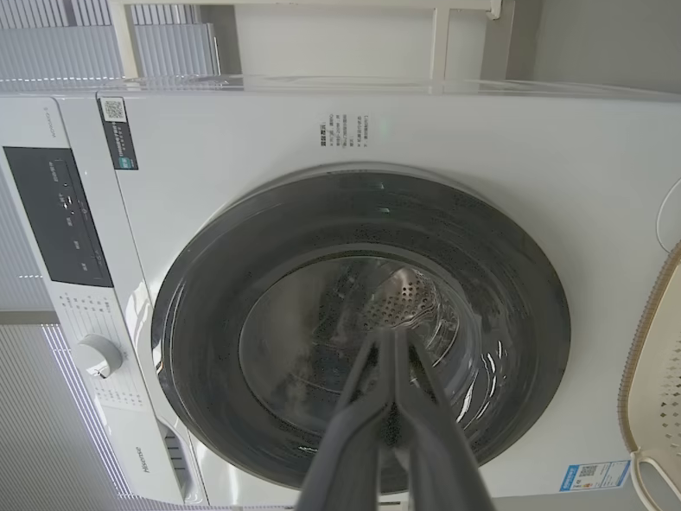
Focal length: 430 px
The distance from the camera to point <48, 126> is 43.5cm.
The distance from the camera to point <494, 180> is 41.9cm.
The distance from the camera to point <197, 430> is 53.0cm.
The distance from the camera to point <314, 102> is 39.4cm.
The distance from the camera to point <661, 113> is 38.5cm.
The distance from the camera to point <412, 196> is 37.9cm.
